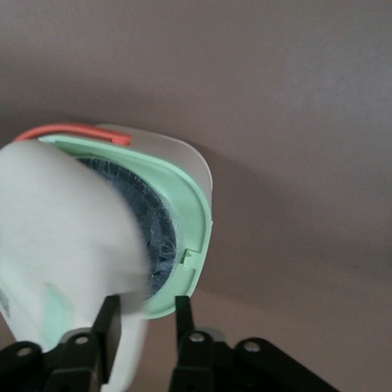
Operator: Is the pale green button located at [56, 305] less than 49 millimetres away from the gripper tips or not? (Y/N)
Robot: N
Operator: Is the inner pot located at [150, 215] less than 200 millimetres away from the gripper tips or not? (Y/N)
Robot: Y
